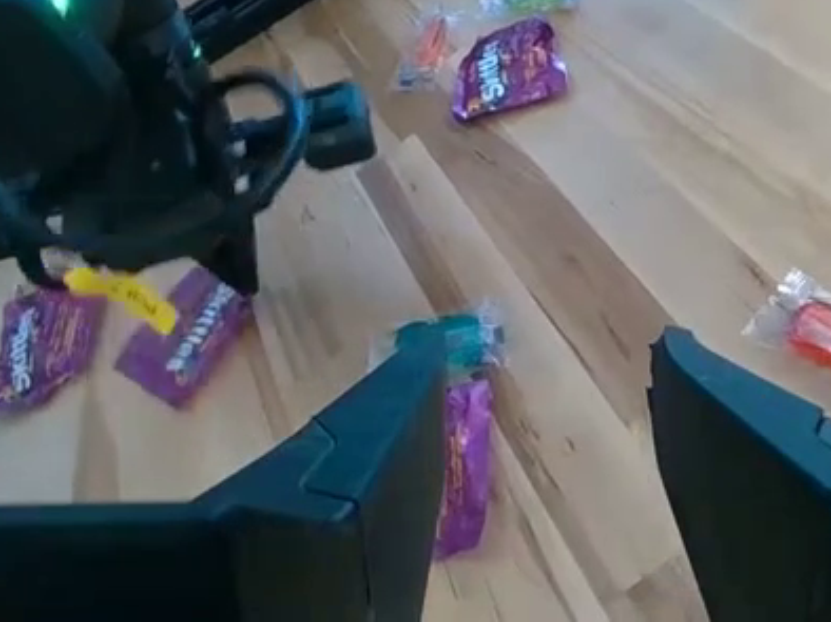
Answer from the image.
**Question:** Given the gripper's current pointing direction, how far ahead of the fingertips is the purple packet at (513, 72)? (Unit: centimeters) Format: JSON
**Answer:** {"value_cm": 33.1}

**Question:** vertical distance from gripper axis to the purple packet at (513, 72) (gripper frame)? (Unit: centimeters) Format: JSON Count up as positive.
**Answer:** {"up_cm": 0.7}

